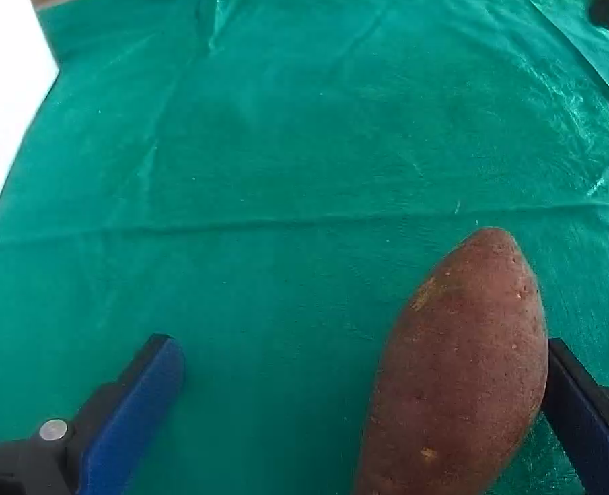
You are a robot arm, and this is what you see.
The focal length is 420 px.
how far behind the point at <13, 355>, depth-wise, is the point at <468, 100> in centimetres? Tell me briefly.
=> 4.8 centimetres farther.
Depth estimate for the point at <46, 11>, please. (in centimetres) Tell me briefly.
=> Estimated at 32.0 centimetres.
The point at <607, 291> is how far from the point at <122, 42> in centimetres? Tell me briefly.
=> That's roughly 29.8 centimetres.
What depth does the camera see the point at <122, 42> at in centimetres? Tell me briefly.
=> About 23.5 centimetres from the camera.
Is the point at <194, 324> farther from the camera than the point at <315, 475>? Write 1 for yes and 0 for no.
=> 1
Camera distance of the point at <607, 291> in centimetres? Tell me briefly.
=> That's 11.2 centimetres.
